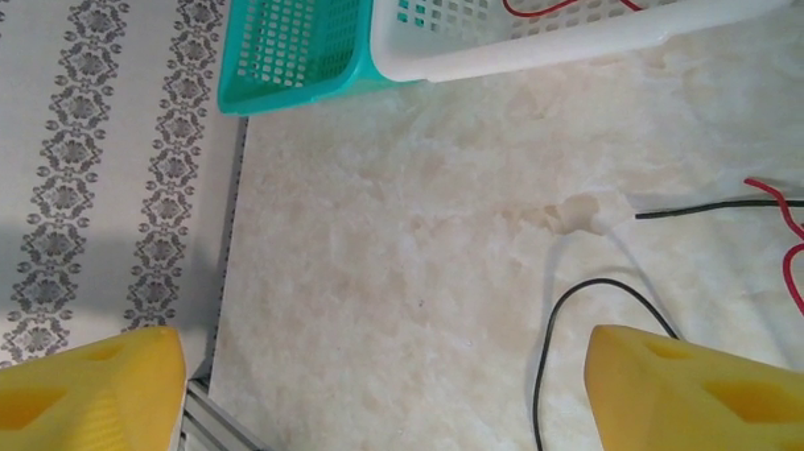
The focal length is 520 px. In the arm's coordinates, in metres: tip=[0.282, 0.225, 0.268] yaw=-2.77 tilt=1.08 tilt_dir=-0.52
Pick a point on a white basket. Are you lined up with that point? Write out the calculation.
White basket: pixel (444, 25)
Spot straight below the gripper: (784, 326)
Error right in the image ~ -0.157 m
Error up in the image ~ 0.217 m
Image right, in the arm's axes = (cos(yaw), sin(yaw)) = (cos(-2.77), sin(-2.77)) = (-0.932, -0.363)
Image up, in the arm's axes = (-sin(yaw), cos(yaw)) = (0.363, -0.932)
Move = error right * image right + error up * image up = -0.157 * (-0.932, -0.363) + 0.217 * (0.363, -0.932) = (0.225, -0.145) m
Goal = tip + move = (0.282, 0.225) + (0.225, -0.145) = (0.507, 0.080) m
Distance to move = sqrt(0.225**2 + (-0.145)**2) = 0.268 m
Lined up (within 0.02 m)? 0.268 >= 0.02, so no
